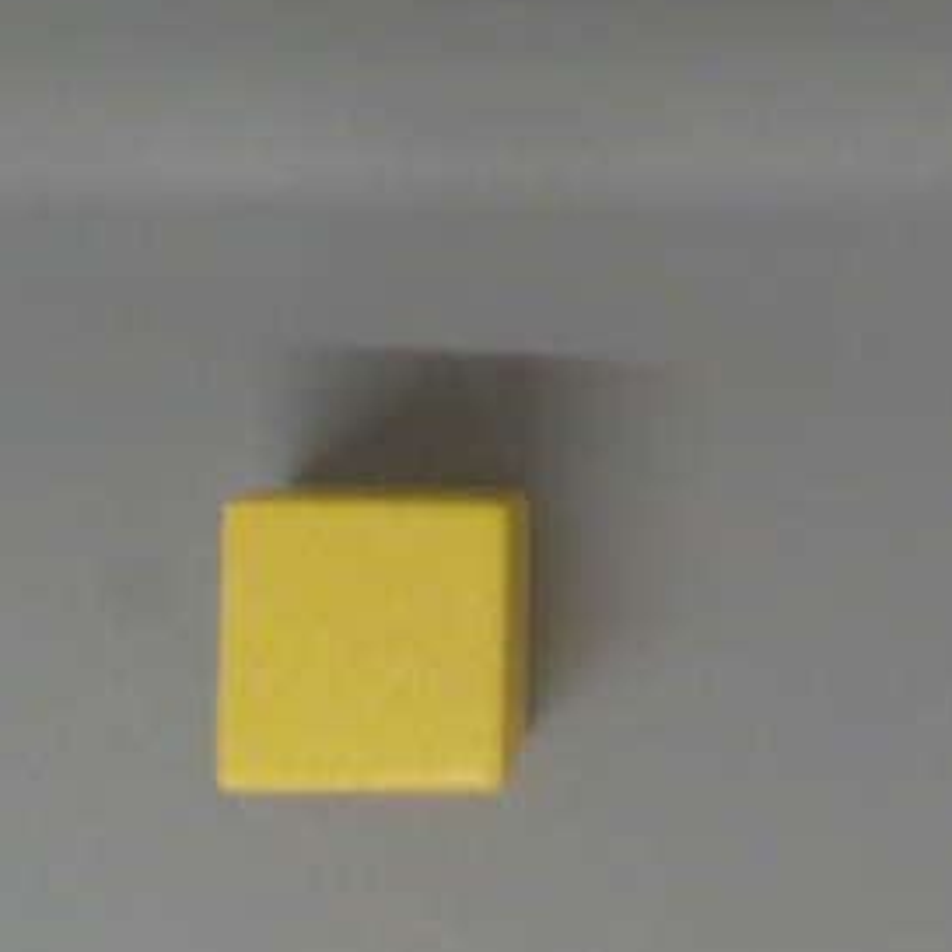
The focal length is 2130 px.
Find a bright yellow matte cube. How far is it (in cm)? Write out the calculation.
Location: (372, 603)
Opposite edges: (372, 491), (372, 789)
Span in the image = 789 - 491 = 298 px
True span ≈ 4.5 cm
Distance from the camera = focal length × true span / span in the image = 2130 × 4.5 / 298 = 32.2 cm
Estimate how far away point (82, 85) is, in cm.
37.6
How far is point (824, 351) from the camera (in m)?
0.374
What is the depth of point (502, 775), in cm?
32.7
